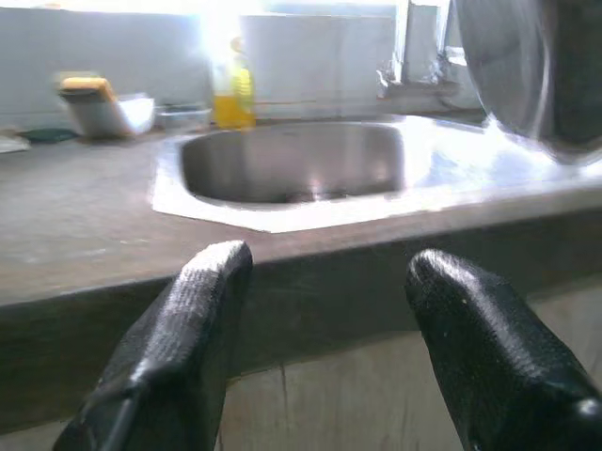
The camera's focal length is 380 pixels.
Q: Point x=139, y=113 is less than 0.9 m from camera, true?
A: Yes
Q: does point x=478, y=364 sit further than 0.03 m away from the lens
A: Yes
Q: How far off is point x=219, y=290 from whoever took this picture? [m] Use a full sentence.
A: The photo places point x=219, y=290 at a depth of 0.073 m.
